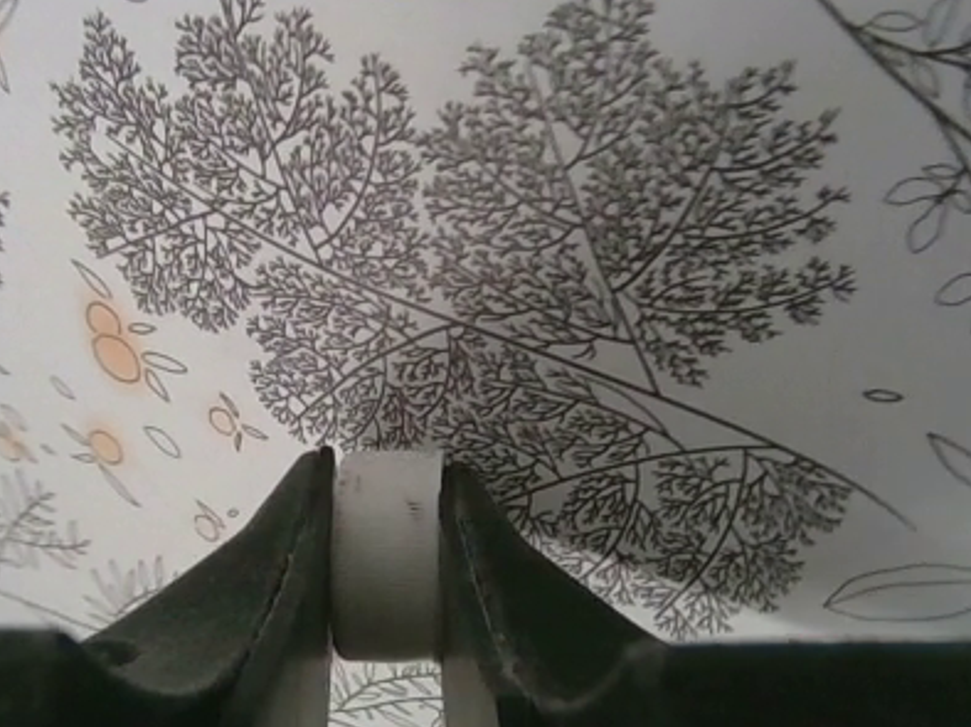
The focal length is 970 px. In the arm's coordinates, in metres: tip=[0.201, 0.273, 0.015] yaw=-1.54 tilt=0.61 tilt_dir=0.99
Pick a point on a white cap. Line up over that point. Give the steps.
White cap: at (388, 582)
Where the gripper would land: (405, 459)
Error right in the image: about 0.012 m
Error up in the image: about 0.000 m
Image right, in the arm's axes = (cos(yaw), sin(yaw)) = (cos(-1.54), sin(-1.54)) = (0.031, -1.000)
Image up, in the arm's axes = (-sin(yaw), cos(yaw)) = (1.000, 0.031)
Move = error right * image right + error up * image up = 0.012 * (0.031, -1.000) + 0.000 * (1.000, 0.031) = (0.000, -0.012) m
Target = tip + move = (0.201, 0.273) + (0.000, -0.012) = (0.201, 0.261) m
Distance to move = sqrt(0.000^2 + (-0.012)^2) = 0.012 m
Already lined up (within 0.02 m)? 0.012 < 0.02, so yes
